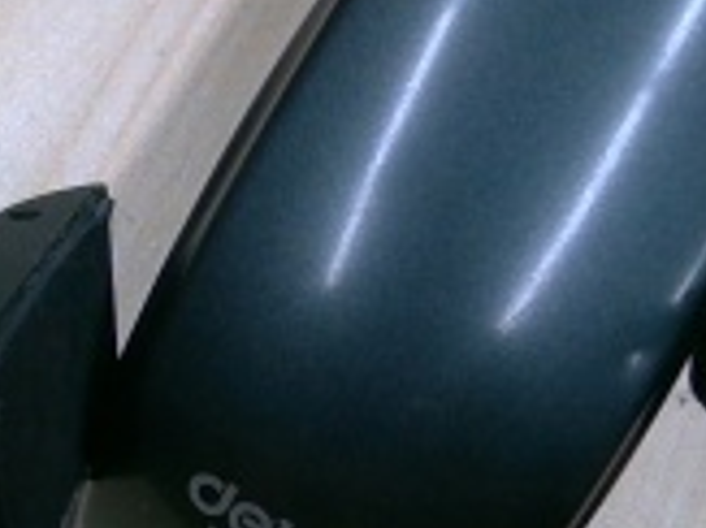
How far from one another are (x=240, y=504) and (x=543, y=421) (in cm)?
2.8

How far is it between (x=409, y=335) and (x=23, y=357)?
0.104 ft

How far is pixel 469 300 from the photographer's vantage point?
8.1 centimetres

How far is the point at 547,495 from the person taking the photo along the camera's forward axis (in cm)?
8.3

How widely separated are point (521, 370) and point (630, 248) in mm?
15

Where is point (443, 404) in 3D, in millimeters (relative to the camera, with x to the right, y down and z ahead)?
(8, 12, 81)

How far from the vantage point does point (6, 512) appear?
7.2cm

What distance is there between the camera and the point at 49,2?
0.148 meters

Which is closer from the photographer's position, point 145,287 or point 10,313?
point 10,313

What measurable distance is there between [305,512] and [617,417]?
1.13 inches

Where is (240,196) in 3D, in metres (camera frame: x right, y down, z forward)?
(-0.010, -0.006, 0.085)

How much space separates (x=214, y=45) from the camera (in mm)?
150

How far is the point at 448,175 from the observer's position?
3.26 inches

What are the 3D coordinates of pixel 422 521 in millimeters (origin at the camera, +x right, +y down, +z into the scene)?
(6, 22, 82)

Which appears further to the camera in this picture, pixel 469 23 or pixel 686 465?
pixel 686 465

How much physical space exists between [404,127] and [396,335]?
0.018 meters

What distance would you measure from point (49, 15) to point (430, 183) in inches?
3.57

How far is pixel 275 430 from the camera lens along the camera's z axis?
8.2 centimetres

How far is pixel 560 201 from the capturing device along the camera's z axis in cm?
8.3

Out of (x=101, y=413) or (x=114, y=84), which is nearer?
(x=101, y=413)

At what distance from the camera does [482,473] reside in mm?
82
